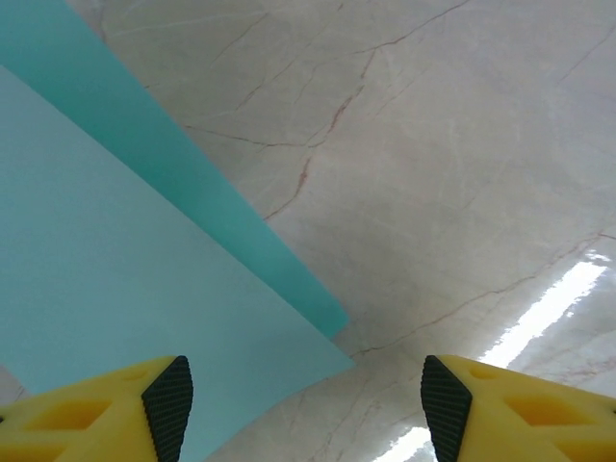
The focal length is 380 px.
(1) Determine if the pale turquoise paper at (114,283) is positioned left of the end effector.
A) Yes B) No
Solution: A
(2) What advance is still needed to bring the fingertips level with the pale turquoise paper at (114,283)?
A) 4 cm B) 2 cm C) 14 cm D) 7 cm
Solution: A
